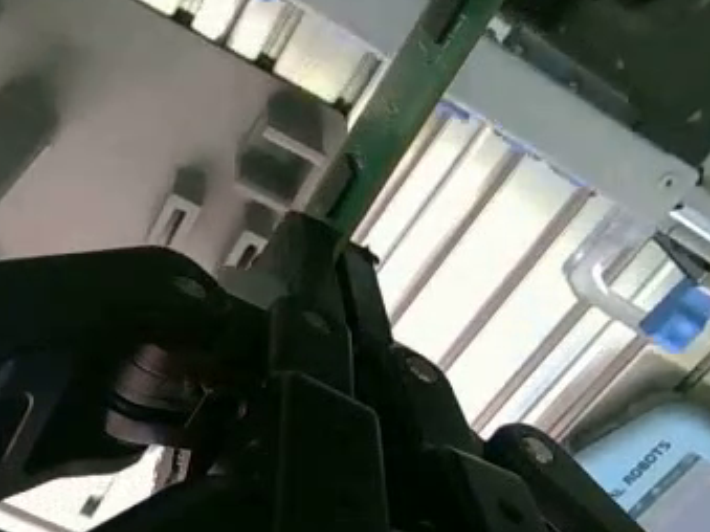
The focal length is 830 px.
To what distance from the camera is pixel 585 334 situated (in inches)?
17.26

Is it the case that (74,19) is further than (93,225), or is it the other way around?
(93,225)

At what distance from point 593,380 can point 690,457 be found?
2.40 inches

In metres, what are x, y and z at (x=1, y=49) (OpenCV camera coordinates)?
(-0.151, -0.093, 0.346)

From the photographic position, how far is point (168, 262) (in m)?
0.12

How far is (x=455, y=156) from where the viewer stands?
15.37 inches

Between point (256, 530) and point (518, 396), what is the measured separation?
1.265 ft

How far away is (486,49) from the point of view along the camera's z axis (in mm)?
199

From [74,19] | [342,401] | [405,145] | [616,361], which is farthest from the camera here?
[616,361]

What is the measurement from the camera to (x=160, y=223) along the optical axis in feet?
1.20

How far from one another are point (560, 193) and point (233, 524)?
34.3 centimetres

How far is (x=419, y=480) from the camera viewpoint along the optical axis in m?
0.11

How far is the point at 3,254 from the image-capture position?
38.6 centimetres

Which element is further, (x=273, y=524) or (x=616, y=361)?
(x=616, y=361)

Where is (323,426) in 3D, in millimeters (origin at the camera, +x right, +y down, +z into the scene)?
(-4, 18, 94)

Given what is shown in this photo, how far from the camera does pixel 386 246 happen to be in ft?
1.34

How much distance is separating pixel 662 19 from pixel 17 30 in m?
0.25

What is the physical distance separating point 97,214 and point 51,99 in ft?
0.18

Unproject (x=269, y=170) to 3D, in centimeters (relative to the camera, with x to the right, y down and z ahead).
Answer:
(-3.7, -4.1, 35.9)

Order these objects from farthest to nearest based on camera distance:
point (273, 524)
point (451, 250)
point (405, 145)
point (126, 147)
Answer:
point (451, 250)
point (126, 147)
point (405, 145)
point (273, 524)

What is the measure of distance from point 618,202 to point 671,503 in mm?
301

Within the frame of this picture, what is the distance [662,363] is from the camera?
1.475 feet

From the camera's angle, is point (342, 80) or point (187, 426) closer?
point (187, 426)
